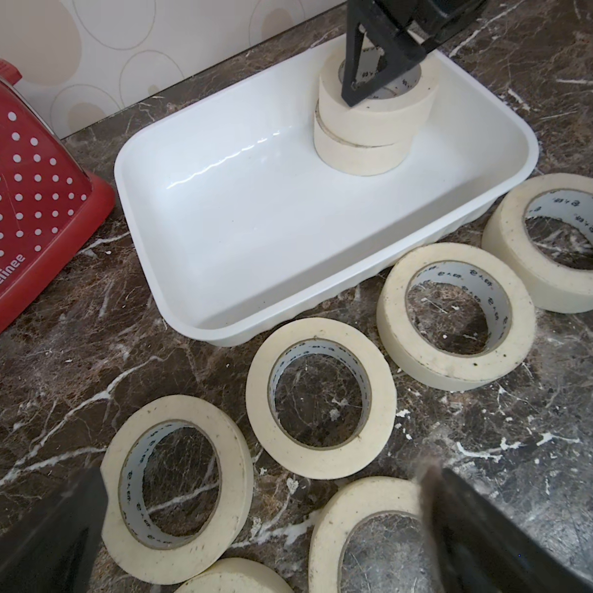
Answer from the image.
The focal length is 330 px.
Is the roll at (577, 200) positioned less than 80 centimeters from the arm's fingertips? -> Yes.
